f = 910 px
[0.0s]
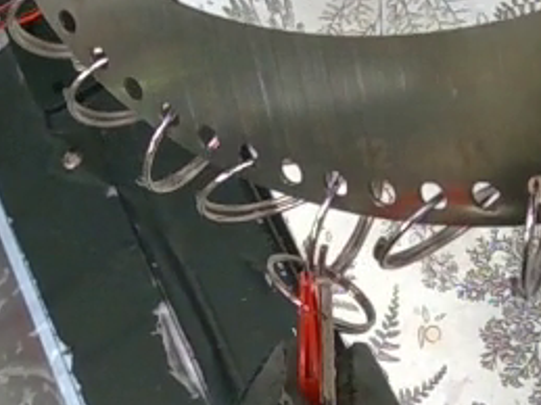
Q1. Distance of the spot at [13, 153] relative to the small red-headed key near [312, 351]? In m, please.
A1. 0.39

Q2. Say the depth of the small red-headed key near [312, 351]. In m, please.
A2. 0.13

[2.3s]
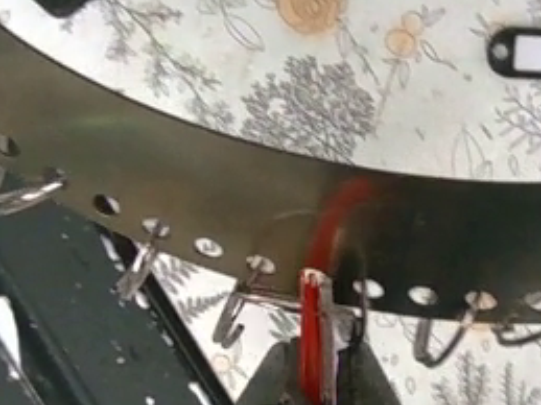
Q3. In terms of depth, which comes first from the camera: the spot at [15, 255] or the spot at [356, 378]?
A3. spot at [356, 378]

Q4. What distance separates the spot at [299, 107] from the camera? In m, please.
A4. 0.38

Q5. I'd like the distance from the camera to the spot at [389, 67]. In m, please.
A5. 0.38

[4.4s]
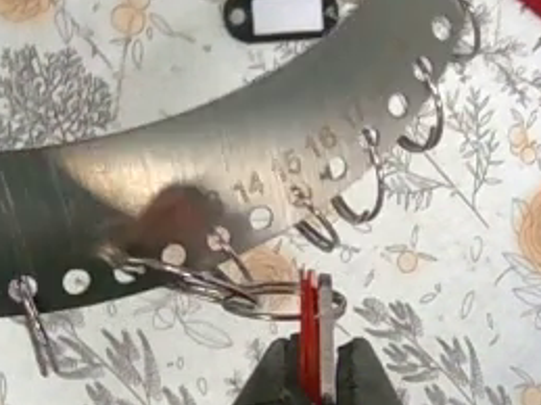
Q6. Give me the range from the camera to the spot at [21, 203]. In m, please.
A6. 0.14

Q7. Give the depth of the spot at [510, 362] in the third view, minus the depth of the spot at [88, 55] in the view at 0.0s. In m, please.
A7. 0.25

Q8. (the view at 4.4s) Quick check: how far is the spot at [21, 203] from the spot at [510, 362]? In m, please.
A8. 0.31

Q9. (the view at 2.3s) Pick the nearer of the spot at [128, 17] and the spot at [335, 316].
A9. spot at [335, 316]

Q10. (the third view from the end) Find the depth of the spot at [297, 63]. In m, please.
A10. 0.12

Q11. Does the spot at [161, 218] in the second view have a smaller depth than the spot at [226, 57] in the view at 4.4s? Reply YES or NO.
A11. YES

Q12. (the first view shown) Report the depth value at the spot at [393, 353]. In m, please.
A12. 0.41

